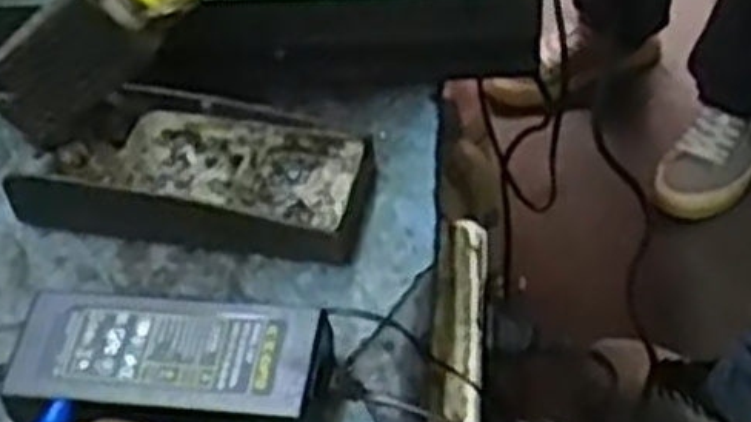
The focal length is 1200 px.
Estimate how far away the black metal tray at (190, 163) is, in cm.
56.8
